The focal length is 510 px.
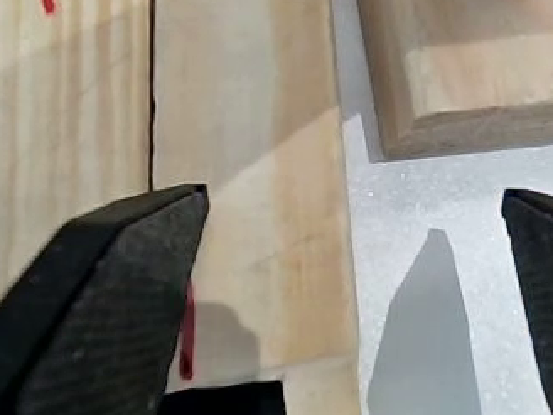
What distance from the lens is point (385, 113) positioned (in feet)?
0.38

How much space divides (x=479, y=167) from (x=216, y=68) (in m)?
0.07

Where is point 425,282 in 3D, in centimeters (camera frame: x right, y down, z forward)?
(3.3, 1.7, 11.1)

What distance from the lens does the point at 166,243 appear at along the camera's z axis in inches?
3.43

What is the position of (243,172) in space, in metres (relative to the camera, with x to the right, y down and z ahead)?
(-0.007, -0.007, 0.107)

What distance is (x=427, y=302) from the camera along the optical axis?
11.0cm

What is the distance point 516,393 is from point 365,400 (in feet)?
0.10

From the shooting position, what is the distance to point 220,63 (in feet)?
0.37

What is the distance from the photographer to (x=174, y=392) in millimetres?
100

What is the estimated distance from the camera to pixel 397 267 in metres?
0.11

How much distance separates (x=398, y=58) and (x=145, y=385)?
0.08 m

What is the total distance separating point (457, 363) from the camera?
10.6cm

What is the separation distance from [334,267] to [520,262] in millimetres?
35

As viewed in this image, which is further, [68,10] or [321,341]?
[68,10]

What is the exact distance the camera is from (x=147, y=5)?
11.7cm

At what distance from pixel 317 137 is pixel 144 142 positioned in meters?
0.04

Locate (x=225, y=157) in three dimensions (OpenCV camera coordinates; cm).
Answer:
(-1.0, -1.0, 10.8)

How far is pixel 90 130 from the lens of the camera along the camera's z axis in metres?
0.11
